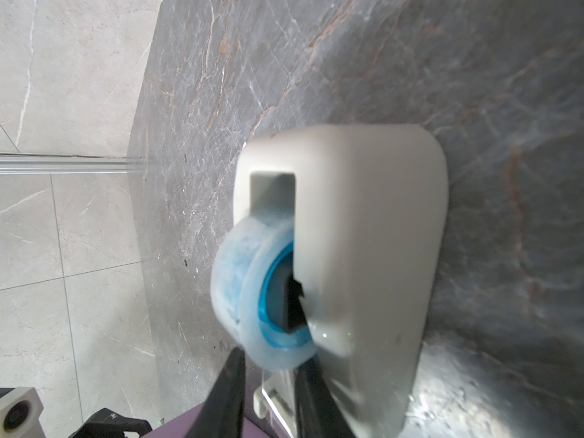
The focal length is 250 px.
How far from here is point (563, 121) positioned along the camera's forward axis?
6.4 centimetres

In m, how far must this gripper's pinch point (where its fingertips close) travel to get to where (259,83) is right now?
0.141

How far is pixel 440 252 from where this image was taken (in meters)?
0.087

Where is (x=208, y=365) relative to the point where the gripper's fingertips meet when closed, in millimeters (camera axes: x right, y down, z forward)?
(-91, 113, 191)

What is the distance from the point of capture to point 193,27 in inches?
8.35

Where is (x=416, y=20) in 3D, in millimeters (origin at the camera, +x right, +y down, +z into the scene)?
(40, -61, 84)

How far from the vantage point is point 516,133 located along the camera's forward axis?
7.0 centimetres

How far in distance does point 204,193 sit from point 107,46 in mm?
304

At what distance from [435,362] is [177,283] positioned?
346 millimetres

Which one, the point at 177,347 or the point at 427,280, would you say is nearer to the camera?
the point at 427,280

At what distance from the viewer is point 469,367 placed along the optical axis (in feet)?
0.278

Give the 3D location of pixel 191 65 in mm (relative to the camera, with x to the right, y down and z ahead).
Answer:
(-97, -137, 227)

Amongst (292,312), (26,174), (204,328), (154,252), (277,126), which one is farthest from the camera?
(26,174)

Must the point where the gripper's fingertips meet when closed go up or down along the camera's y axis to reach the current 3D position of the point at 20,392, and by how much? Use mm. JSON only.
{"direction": "down", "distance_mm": 100}

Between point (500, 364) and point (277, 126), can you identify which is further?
point (277, 126)

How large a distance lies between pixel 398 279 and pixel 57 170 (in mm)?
863

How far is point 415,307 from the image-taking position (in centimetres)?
8.4

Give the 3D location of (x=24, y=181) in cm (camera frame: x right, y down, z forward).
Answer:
(-68.9, -9.2, 57.3)

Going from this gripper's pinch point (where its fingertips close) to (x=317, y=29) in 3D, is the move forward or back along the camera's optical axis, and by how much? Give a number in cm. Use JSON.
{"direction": "forward", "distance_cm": 2.0}

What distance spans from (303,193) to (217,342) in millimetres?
246

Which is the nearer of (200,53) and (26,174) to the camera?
(200,53)

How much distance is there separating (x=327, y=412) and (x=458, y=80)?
0.095 m

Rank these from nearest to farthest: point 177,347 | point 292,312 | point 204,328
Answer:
1. point 292,312
2. point 204,328
3. point 177,347

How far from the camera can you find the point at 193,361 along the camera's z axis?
0.335 meters

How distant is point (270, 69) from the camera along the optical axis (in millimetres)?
141

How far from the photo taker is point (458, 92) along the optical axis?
0.078 meters

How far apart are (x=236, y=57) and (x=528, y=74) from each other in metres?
0.155
